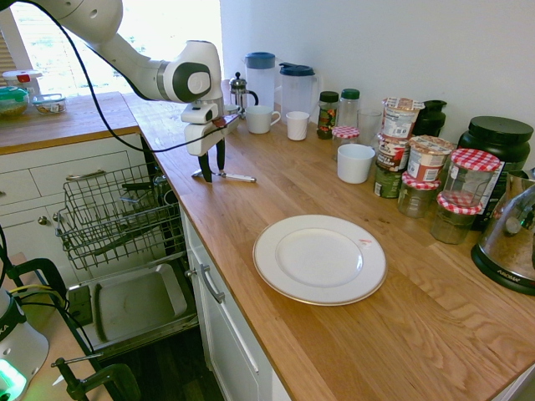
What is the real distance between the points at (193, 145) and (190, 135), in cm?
2.5
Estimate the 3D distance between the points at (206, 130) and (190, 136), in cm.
4.9
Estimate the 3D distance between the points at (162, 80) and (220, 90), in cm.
15.5
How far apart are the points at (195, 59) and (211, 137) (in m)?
0.192
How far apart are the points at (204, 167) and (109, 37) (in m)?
0.379
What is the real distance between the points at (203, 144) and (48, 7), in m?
0.392
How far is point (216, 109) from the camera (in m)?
0.796
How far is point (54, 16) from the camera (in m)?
0.485
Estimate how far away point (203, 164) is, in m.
0.854
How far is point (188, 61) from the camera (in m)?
0.692
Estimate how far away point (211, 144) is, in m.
0.835
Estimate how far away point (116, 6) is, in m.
0.514
